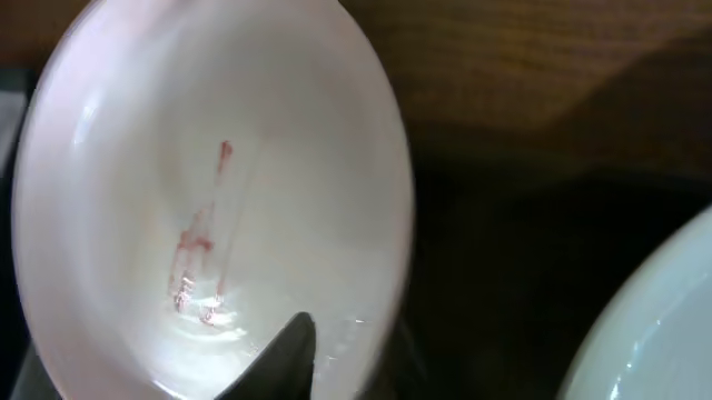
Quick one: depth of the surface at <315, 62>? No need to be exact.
0.13 m
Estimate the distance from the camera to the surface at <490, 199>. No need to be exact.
0.12 m
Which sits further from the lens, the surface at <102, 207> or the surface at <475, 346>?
the surface at <102, 207>
